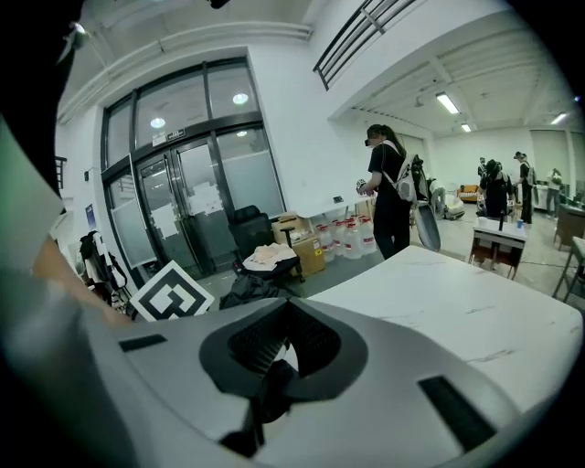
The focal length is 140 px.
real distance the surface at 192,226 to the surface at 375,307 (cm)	270
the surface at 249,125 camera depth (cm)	207
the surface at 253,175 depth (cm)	231
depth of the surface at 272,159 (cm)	229
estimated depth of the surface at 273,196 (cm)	247
